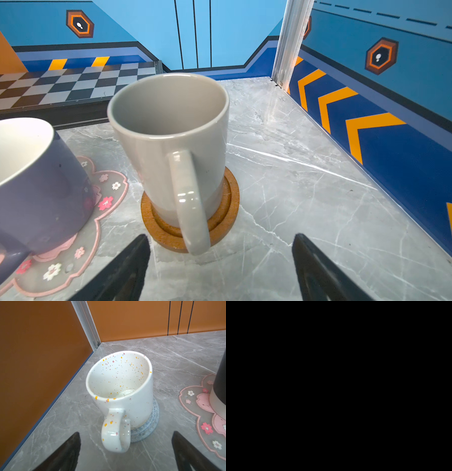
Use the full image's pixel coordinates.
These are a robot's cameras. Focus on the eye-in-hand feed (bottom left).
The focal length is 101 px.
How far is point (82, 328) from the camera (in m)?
0.42
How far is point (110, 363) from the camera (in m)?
0.17
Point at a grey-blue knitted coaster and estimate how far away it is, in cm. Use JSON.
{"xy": [149, 425], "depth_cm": 17.2}
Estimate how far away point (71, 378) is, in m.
0.37
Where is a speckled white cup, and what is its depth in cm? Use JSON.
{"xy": [122, 384], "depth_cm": 21.1}
